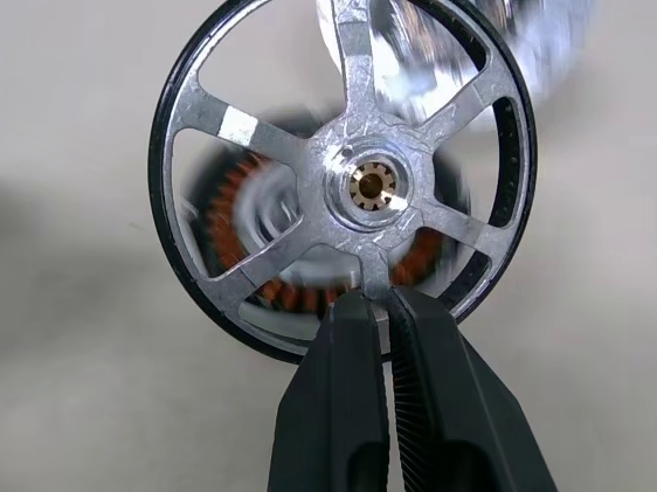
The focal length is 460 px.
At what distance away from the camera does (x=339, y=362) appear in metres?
0.07

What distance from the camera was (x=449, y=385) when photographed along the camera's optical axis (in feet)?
0.21

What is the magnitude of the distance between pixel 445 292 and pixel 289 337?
3.8 cm

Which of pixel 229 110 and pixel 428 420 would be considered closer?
pixel 428 420

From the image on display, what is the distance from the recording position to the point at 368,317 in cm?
8.0

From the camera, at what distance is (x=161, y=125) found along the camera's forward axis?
0.09 meters

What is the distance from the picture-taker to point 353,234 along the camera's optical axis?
94 mm

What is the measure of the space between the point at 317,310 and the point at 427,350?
1.73 inches

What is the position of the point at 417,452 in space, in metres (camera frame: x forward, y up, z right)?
(0.064, -0.029, 0.013)

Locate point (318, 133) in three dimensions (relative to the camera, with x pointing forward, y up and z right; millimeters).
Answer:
(89, 21, -2)

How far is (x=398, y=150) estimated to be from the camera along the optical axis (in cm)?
9.3

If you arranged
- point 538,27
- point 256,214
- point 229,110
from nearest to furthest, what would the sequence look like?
point 229,110 < point 256,214 < point 538,27

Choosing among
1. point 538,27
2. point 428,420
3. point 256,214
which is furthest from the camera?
point 538,27

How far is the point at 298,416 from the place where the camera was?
6.4 centimetres

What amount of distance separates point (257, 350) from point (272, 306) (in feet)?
0.04

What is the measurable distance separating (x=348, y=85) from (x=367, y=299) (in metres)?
0.04

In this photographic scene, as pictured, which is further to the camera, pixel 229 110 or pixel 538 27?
pixel 538 27

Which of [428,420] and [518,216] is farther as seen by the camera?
[518,216]

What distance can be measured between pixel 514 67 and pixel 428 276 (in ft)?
0.16

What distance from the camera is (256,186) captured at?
0.14m

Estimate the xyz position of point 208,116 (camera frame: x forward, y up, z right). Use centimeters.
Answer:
(8.5, 2.4, -2.2)

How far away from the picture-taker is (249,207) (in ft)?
0.44

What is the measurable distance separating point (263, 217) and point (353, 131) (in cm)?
4.5
